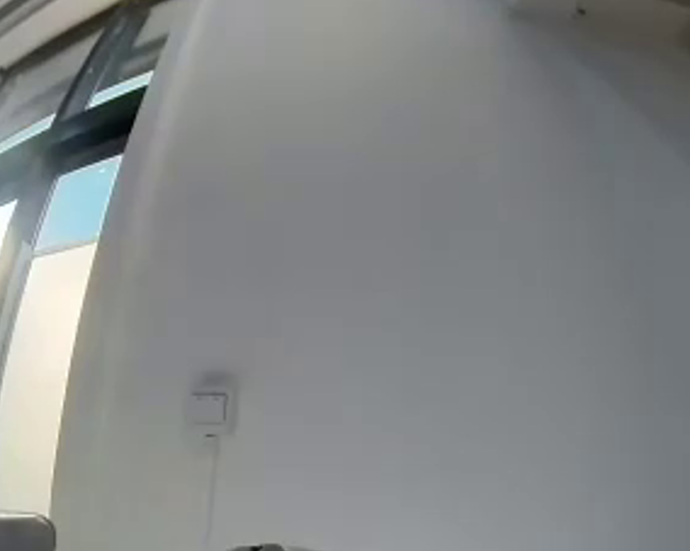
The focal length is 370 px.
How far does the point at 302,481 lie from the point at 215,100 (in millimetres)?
1002

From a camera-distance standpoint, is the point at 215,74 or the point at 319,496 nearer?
the point at 319,496

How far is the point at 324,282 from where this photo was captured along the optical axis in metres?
0.683

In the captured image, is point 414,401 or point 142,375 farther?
point 142,375

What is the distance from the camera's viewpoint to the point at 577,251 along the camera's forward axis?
2.180ft

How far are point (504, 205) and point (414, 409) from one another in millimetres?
426

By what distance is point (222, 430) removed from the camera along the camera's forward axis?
0.573 metres

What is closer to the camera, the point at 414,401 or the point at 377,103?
the point at 414,401

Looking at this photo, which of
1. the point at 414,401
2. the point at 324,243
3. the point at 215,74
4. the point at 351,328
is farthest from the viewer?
the point at 215,74

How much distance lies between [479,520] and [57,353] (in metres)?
1.355

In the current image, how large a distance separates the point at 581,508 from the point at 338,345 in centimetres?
47.2

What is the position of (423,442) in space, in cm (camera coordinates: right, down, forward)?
(13.1, 25.2, 53.5)

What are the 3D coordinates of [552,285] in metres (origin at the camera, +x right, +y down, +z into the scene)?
(0.365, 0.004, 0.638)

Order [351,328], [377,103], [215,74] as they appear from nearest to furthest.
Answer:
[351,328] → [377,103] → [215,74]

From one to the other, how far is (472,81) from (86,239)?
1.406 m

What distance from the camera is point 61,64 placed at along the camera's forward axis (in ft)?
7.267

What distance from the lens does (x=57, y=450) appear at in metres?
0.552

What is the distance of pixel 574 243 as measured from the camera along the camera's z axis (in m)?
0.672

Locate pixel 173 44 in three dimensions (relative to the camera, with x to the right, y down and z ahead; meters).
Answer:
(-0.571, -0.881, 1.208)

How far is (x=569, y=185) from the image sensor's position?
0.733m

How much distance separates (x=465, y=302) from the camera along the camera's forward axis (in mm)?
638

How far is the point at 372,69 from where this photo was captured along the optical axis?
95.5 centimetres

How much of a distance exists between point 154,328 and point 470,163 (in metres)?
0.731
